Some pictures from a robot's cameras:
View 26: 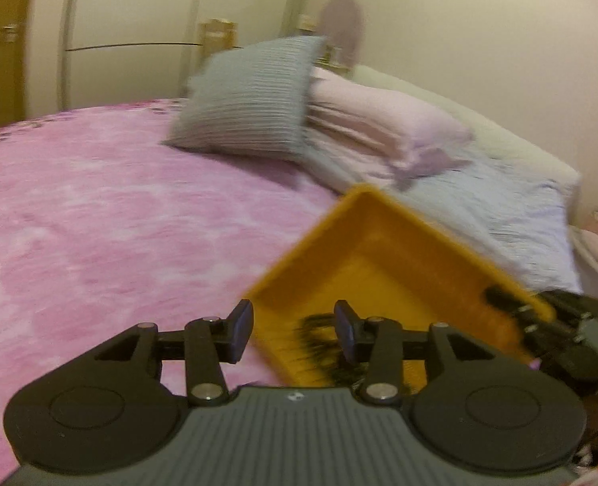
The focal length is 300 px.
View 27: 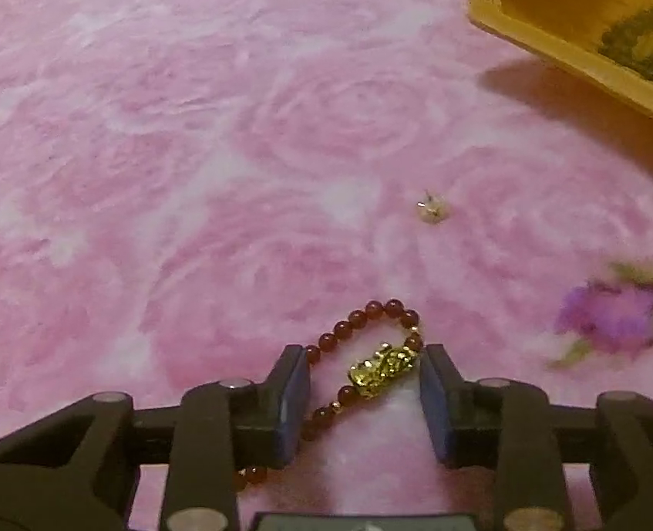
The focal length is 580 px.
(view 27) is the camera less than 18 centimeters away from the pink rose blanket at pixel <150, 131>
Nope

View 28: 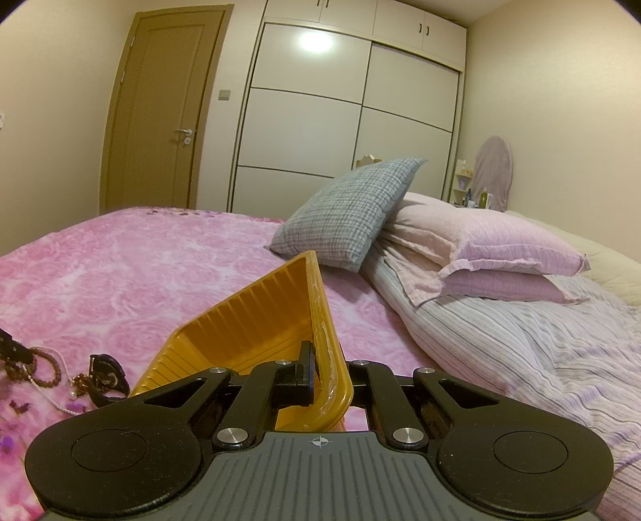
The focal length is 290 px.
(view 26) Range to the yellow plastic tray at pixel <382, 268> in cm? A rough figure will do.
36 centimeters

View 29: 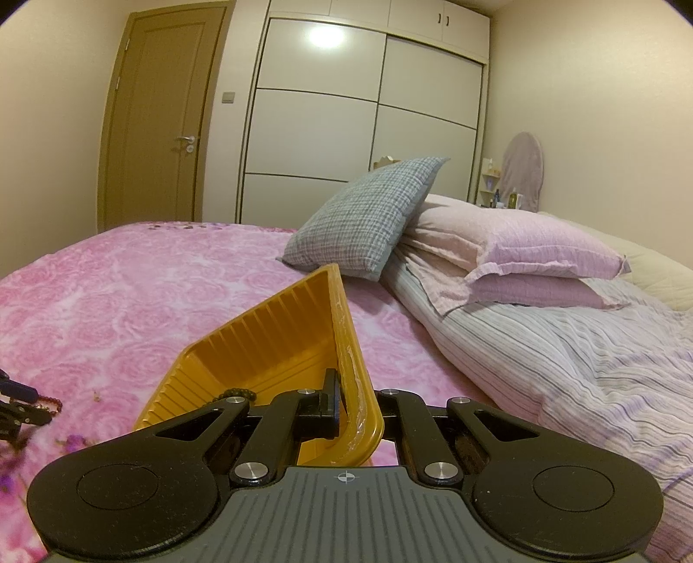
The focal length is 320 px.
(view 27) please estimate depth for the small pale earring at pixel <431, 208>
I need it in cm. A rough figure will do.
22 centimeters

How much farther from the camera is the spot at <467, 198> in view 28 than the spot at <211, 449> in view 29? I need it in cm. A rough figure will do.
201 centimeters

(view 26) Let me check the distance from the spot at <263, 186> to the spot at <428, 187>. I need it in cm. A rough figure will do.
35 centimeters

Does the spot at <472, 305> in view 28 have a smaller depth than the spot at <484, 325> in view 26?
Nope

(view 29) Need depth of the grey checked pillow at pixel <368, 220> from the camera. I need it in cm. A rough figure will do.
69 centimeters

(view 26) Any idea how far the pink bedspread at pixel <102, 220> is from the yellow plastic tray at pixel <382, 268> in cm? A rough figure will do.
45 centimeters

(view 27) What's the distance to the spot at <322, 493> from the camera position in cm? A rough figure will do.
14 centimeters

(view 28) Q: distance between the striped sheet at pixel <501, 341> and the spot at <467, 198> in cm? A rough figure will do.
210 centimeters

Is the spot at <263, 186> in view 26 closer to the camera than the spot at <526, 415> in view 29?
Nope

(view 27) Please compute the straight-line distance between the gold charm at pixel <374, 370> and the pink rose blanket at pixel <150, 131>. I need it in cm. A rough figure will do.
23 centimeters

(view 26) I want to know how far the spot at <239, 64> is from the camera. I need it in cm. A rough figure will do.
67 centimeters

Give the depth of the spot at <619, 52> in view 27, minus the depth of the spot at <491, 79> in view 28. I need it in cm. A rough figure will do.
-145 centimeters

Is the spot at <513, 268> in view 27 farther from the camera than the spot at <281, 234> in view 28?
Nope

